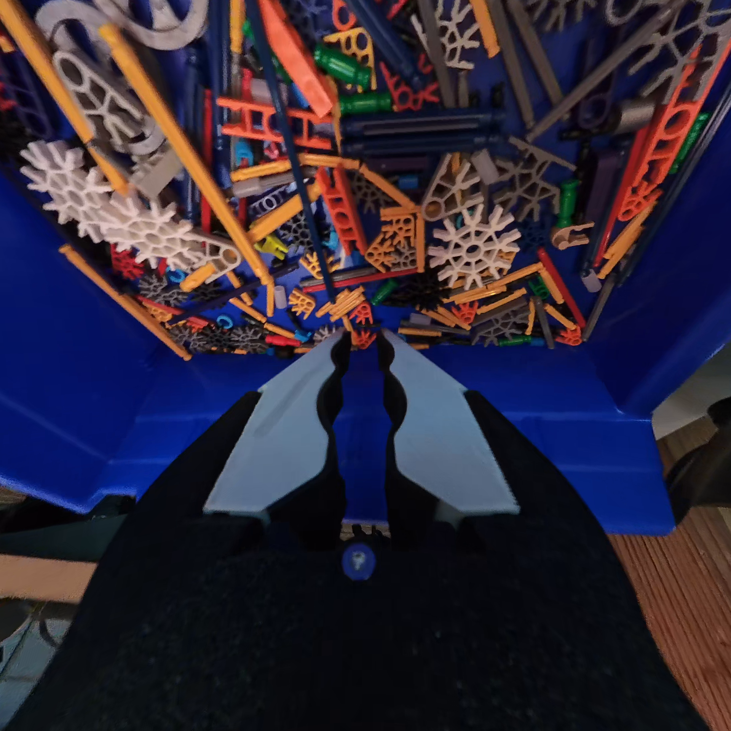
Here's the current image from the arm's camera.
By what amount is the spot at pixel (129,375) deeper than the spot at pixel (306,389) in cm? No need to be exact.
8 cm
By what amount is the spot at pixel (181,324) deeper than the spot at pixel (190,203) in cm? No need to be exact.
6 cm
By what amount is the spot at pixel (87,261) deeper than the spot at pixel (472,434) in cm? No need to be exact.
7 cm
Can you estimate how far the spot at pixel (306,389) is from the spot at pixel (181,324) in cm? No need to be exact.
13 cm
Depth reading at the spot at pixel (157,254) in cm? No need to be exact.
14 cm
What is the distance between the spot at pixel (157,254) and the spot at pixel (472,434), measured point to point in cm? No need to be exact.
15 cm
